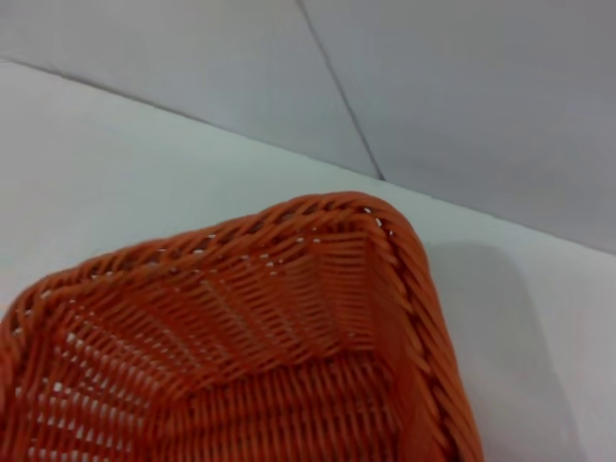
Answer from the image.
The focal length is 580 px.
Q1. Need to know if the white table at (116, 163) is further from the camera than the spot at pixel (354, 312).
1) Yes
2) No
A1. 1)

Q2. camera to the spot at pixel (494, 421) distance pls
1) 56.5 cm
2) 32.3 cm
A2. 2)

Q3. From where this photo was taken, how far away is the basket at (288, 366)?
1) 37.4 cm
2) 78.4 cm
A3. 1)

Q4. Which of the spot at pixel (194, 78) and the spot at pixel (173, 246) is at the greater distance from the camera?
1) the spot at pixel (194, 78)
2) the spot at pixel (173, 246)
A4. 1)

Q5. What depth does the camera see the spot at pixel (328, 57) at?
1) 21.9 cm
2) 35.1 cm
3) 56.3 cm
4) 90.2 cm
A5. 2)

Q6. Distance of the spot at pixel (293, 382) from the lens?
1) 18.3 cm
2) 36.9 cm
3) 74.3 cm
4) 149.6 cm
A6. 2)

